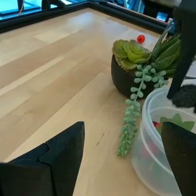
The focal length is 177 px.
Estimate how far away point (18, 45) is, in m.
0.372
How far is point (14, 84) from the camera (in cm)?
28.1
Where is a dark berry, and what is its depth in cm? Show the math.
Pixel: (185, 95)
Endpoints: (179, 106), (195, 85)
Apparent span = √((195 − 179)² + (106 − 85)²) = 26 px
Actual span ≈ 2.5 cm
Depth = focal length × actual span / apparent span = 177 × 2.5 / 26 = 17.0 cm
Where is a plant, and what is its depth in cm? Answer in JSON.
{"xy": [135, 53], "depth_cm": 27.3}
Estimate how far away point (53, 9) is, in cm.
54.2
